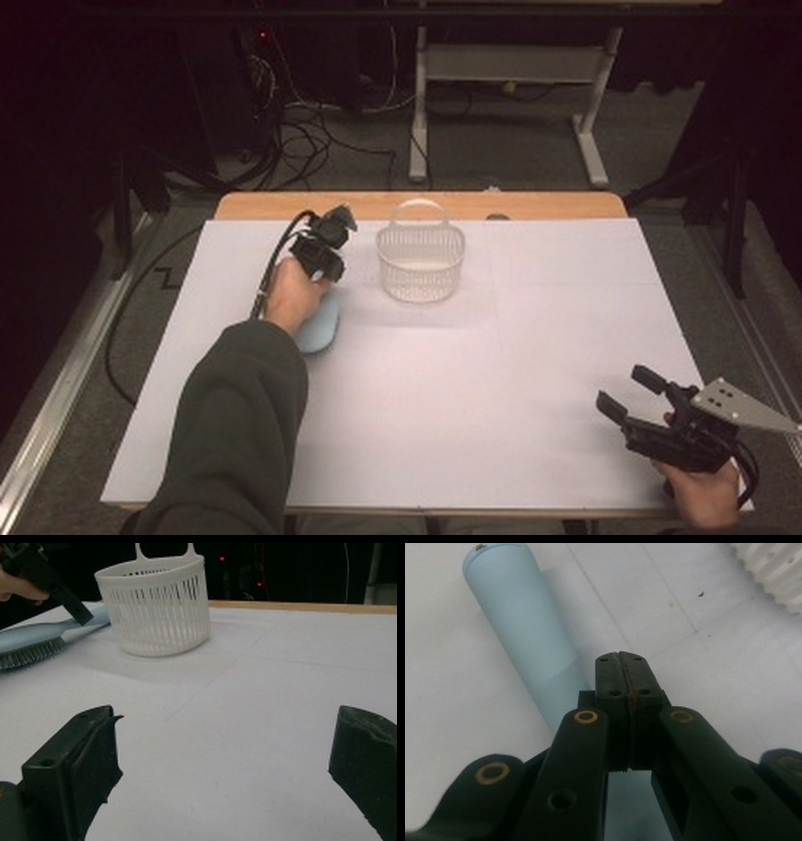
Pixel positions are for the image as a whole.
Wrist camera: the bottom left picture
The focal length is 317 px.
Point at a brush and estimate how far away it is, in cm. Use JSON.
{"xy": [26, 642], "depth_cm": 40.1}
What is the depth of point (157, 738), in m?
0.247
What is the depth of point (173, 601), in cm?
33.5
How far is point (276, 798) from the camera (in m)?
0.183
